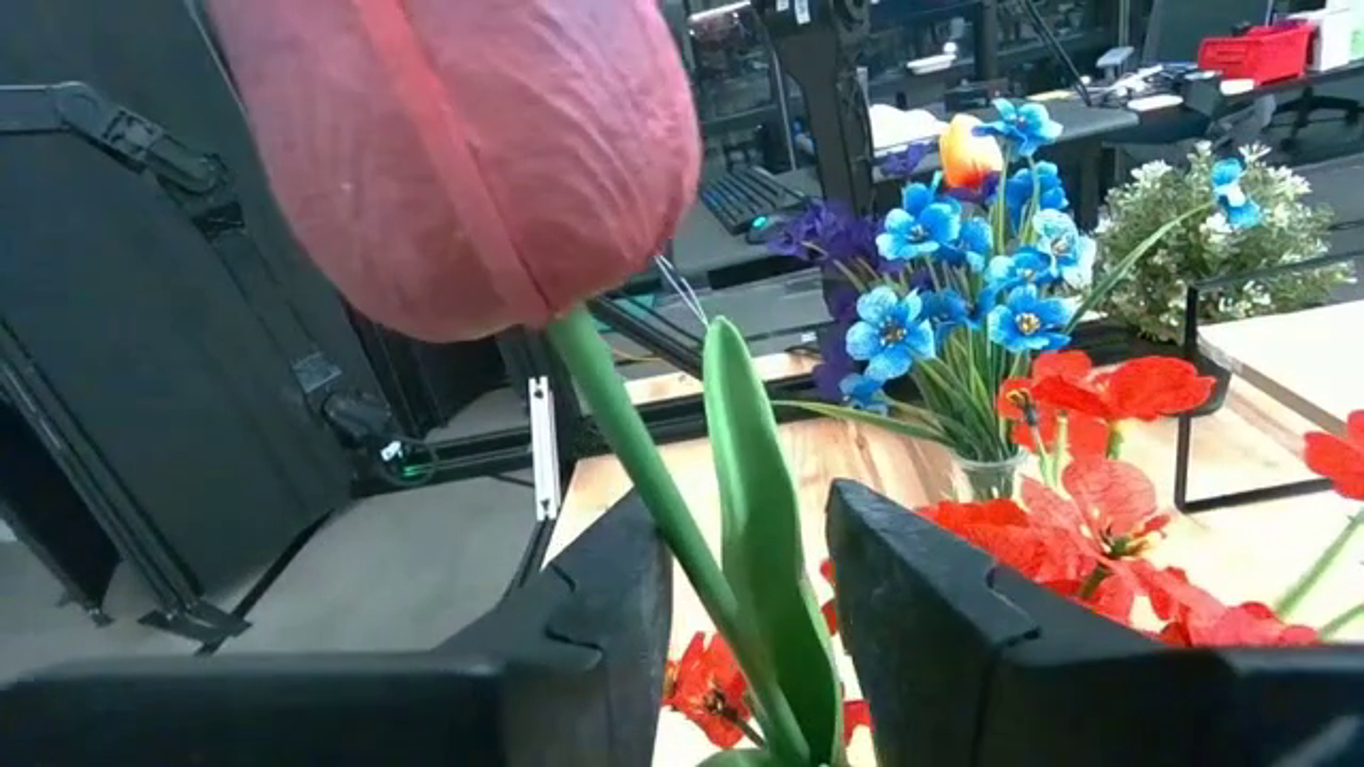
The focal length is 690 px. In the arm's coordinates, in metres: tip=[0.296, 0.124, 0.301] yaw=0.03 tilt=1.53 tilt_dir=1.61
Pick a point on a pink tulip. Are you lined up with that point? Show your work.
Pink tulip: pixel (474, 148)
Going straight down, the gripper lands at: (761, 501)
Offset right in the image ≈ -0.019 m
Offset up in the image ≈ -0.016 m (as if seen from straight overhead; perspective puts the point's pixel above the landing spot)
Image right, in the arm's axes = (cos(yaw), sin(yaw)) = (cos(0.03), sin(0.03)) = (1.000, 0.030)
Image up, in the arm's axes = (-sin(yaw), cos(yaw)) = (-0.030, 1.000)
Move = offset right * image right + offset up * image up = -0.019 * (1.000, 0.030) + (-0.016) * (-0.030, 1.000) = (-0.019, -0.017) m
New position = tip + move = (0.296, 0.124) + (-0.019, -0.017) = (0.277, 0.107) m
Length of the move = sqrt((-0.019)^2 + (-0.017)^2) = 0.025 m
Lined up (within 0.02 m)? 0.025 >= 0.02, so no
